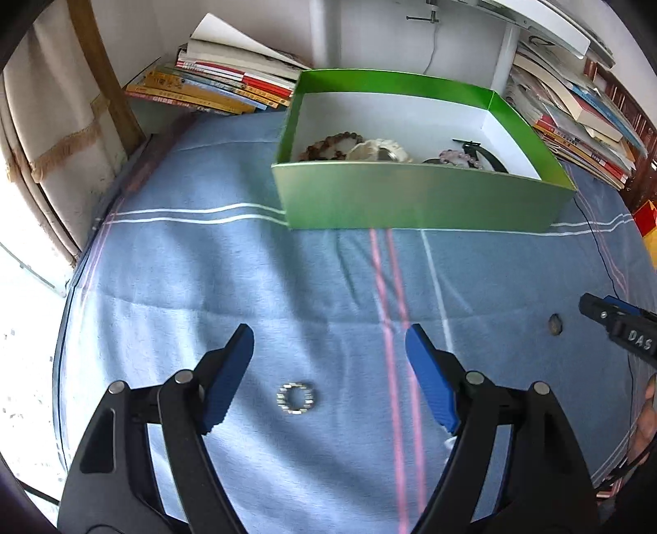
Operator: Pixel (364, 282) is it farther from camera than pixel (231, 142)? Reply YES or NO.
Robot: NO
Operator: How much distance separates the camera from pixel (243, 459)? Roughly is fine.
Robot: 13 centimeters
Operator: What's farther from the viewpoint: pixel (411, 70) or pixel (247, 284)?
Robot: Pixel (411, 70)
